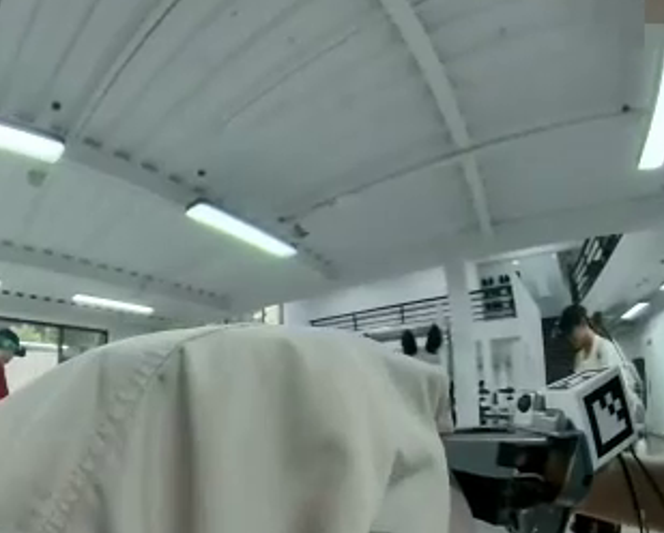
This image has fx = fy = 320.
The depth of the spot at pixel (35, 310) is 3.46 m.
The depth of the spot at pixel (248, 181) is 2.79 m.
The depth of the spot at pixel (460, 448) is 0.24 m.
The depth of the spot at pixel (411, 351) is 3.37 m.
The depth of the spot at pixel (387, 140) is 2.60 m.
